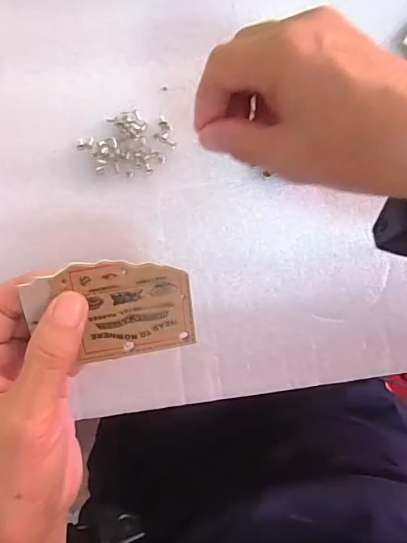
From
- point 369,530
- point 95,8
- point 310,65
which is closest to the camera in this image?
point 310,65

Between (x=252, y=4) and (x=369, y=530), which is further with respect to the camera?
(x=252, y=4)

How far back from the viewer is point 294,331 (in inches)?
11.66

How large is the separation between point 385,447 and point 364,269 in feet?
0.512

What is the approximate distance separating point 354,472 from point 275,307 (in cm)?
13.6

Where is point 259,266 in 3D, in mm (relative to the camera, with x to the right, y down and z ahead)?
(36, -3, 298)

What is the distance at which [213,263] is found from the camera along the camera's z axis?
11.63 inches

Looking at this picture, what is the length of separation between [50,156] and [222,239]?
0.409ft

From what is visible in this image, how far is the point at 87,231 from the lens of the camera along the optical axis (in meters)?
0.293

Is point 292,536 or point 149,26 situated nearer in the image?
point 292,536

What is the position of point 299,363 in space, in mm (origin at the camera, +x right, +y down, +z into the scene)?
(62, 60, 295)

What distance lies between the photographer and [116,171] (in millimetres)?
295

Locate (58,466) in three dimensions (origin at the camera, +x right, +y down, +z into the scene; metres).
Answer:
(-0.070, 0.094, 0.212)

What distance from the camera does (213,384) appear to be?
28.9 cm

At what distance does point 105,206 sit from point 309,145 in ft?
0.475

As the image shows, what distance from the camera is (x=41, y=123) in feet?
0.968

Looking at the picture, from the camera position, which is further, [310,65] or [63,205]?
[63,205]

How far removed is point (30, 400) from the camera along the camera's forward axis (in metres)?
0.196

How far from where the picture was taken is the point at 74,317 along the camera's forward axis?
21.5 cm

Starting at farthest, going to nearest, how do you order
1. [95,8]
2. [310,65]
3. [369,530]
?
[95,8], [369,530], [310,65]

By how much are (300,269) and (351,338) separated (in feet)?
0.183

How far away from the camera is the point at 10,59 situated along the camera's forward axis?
0.977ft

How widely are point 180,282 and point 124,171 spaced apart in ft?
0.330
